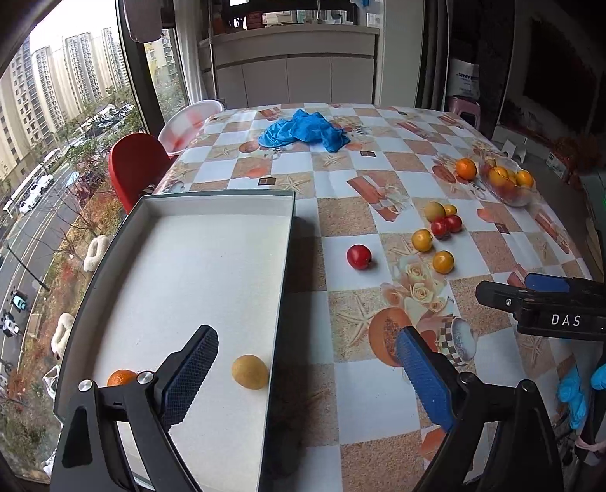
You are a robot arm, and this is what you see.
Q: Of the checkered tablecloth at (343, 182) and the spot at pixel (437, 310), which has the smaller depth?
A: The spot at pixel (437, 310), I think.
Q: Distance from camera to the red chair at (135, 167) minus distance to the orange at (122, 377): what is it, in centimeters?
A: It's 60.9 cm farther away.
Q: distance from camera to the spot at pixel (186, 87), in centimeters?
A: About 124.1 cm from the camera.
Q: In this photo, does the spot at pixel (229, 235) lie less than 60 cm from the point the shot was taken from? True or false?
A: true
Q: Answer this for the image: the white tray at (195, 276) closer to the camera than the tan round fruit at (249, 372)? True or false?
A: false
